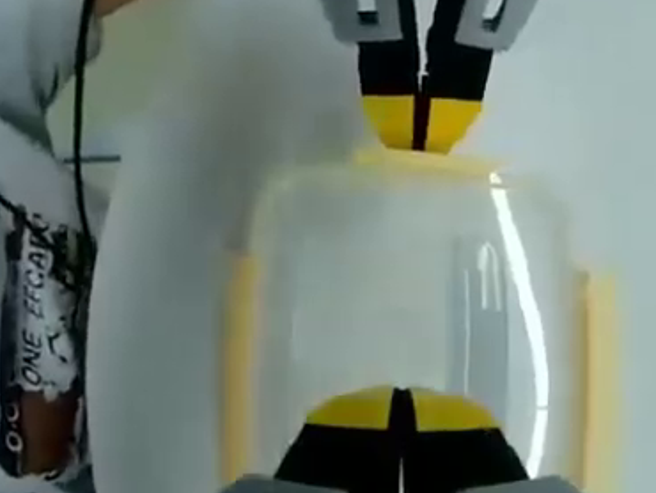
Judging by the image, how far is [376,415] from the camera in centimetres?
9.0

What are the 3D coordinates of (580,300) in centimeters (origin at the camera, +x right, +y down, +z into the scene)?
(15.7, 3.7, 19.5)

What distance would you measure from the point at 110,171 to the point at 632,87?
45.2 centimetres

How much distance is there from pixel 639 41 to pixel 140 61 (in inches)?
19.87

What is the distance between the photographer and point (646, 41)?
24.8cm

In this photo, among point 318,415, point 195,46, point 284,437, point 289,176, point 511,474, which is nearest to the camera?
point 511,474

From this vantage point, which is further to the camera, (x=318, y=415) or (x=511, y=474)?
(x=318, y=415)

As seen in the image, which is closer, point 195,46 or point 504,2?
point 504,2

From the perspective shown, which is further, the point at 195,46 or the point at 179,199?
the point at 195,46

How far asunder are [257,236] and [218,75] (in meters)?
0.138

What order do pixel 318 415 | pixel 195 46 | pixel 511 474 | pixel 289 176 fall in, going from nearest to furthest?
pixel 511 474 → pixel 318 415 → pixel 289 176 → pixel 195 46

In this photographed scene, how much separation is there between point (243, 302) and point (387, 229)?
0.095 meters

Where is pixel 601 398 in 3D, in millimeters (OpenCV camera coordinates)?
(168, 102, 176)

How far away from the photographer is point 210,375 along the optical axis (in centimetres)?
20.5

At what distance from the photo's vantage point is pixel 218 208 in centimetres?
23.1

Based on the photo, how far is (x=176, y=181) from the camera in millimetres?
239

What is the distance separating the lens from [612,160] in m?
0.216

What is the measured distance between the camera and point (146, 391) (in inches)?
8.07

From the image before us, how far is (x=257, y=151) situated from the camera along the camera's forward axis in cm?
23.9

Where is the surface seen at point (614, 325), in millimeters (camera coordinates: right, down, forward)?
(183, 56, 187)

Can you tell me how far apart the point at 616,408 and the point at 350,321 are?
0.185 meters

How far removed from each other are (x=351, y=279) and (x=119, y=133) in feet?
0.717

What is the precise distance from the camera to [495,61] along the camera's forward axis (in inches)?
9.66
